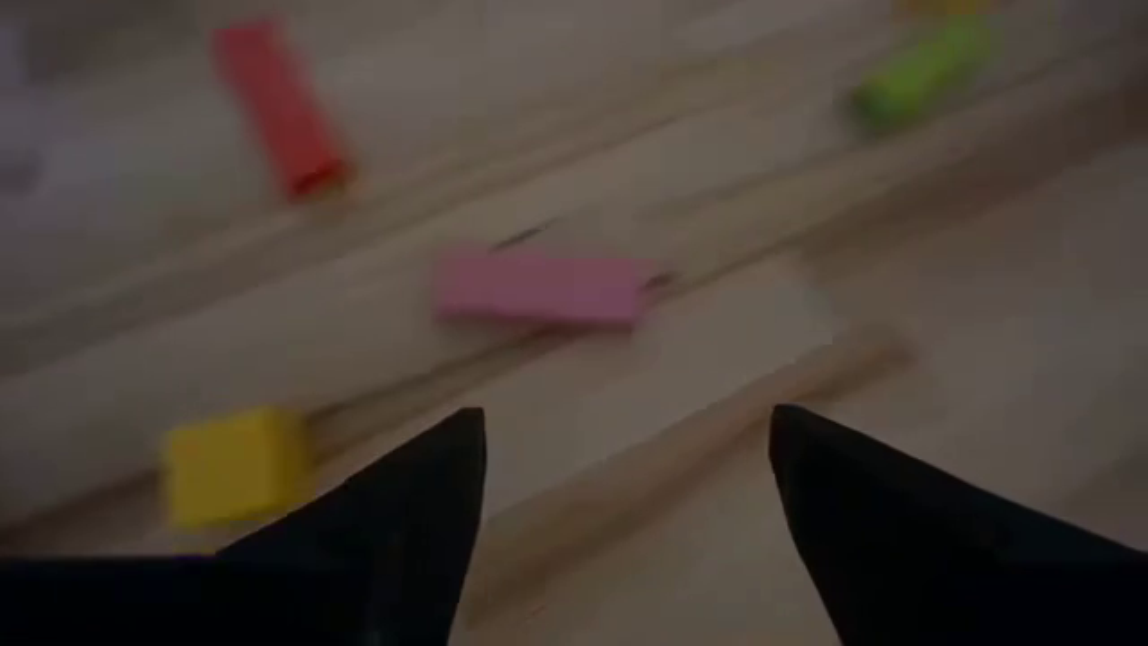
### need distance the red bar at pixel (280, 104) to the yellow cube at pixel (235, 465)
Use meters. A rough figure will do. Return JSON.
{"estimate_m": 0.14}

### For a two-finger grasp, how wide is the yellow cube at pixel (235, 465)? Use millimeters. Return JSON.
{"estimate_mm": 32}

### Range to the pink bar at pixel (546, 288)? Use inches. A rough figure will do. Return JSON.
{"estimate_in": 8}

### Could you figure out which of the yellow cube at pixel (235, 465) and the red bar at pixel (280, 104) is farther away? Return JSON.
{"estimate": "red bar"}

